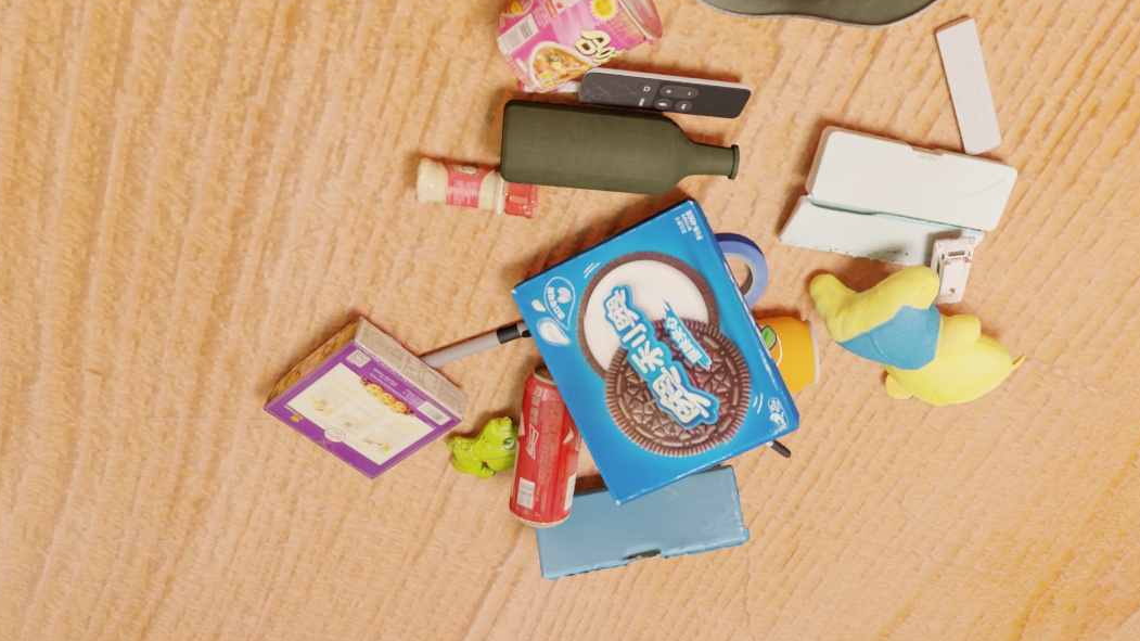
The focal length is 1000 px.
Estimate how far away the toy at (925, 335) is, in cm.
100.5
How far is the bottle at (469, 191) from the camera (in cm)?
89.4
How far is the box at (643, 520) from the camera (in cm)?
113.5
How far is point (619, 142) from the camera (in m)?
0.835
